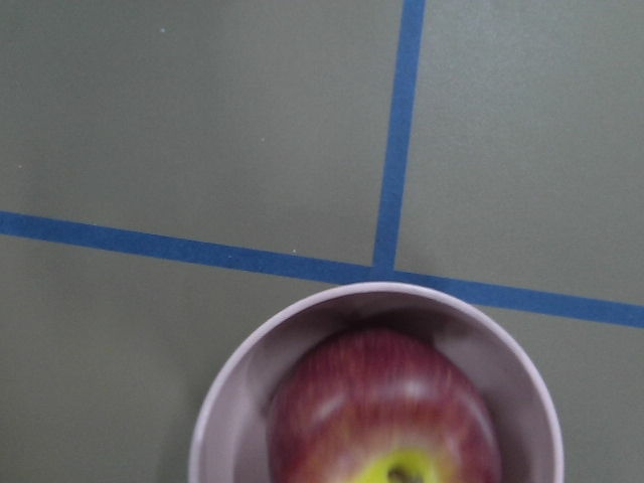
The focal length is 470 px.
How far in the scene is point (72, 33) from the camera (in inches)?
8.22

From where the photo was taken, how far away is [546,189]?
0.21 meters

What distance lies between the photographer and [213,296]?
208 mm

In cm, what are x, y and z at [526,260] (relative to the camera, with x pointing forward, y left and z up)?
(21.3, -9.3, -0.8)

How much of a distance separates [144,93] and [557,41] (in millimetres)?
190

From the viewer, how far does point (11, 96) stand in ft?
0.68

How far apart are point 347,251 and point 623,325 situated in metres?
0.13

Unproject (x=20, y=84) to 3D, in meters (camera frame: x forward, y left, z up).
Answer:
(0.208, 0.135, 0.071)

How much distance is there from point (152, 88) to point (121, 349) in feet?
0.39

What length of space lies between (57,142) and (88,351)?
0.309 ft

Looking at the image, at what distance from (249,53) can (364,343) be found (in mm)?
137

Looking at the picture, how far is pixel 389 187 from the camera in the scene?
0.21 metres

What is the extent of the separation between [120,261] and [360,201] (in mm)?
110

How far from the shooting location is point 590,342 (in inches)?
8.38

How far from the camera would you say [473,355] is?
0.18m

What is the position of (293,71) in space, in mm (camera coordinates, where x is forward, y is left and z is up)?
(211, 13, 77)

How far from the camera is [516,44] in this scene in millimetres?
214

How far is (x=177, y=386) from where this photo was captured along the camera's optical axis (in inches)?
8.13
